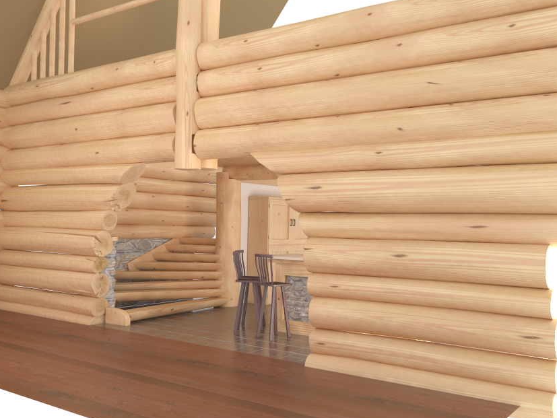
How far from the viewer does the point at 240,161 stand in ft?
39.2

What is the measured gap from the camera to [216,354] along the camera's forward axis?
319 inches

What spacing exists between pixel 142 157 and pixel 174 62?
5.25 ft

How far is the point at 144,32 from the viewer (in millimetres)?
13441

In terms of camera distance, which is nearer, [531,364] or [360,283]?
[531,364]

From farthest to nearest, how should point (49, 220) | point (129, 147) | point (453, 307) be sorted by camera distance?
point (49, 220), point (129, 147), point (453, 307)

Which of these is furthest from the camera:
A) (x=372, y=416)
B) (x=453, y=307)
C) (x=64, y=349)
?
(x=64, y=349)

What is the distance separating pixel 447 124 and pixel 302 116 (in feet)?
6.76

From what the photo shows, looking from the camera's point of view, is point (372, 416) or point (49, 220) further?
point (49, 220)

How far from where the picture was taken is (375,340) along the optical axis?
706 cm

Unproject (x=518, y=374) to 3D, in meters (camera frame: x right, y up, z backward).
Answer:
(2.46, -1.69, -6.05)

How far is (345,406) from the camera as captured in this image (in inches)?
230

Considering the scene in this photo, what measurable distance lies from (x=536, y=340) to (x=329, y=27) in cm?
443

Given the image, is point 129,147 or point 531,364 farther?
point 129,147

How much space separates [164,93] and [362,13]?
356 cm

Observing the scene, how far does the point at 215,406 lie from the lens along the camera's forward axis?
5.78 m

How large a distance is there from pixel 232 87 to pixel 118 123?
241 centimetres

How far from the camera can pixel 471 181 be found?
6.37 metres

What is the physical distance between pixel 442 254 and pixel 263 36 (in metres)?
3.90

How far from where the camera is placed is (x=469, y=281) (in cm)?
649

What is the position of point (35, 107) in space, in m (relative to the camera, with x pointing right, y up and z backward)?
(-4.64, 1.94, -11.50)

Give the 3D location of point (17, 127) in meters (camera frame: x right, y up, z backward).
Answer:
(-5.13, 1.60, -11.85)

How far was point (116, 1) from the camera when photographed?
41.0 ft
